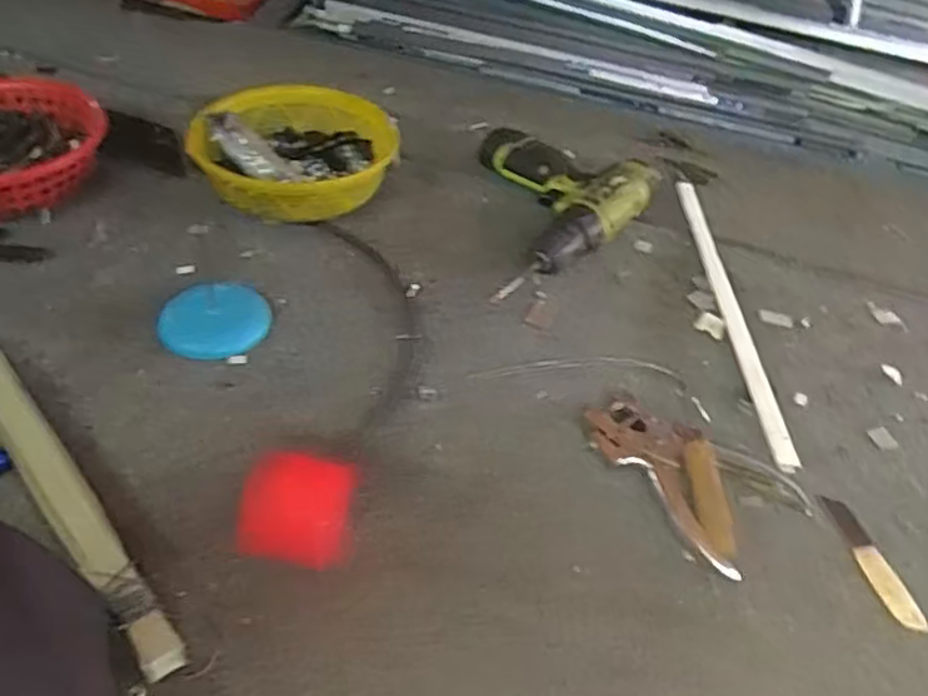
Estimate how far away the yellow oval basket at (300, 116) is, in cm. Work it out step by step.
Endpoints: (185, 149), (400, 149)
Physical size: about 20.3 cm
Size in the image = 400 - 185 = 215 px
Focal length: about 770 px
Depth = focal length * physical size / size in the image = 770 * 20.3 / 215 = 72.7 cm
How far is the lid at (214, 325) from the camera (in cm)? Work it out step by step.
Endpoints: (157, 320), (273, 319)
Physical size: about 9.3 cm
Size in the image = sqrt((273 - 157)^2 + (320 - 319)^2) = 116 px
Depth = focal length * physical size / size in the image = 770 * 9.3 / 116 = 61.7 cm
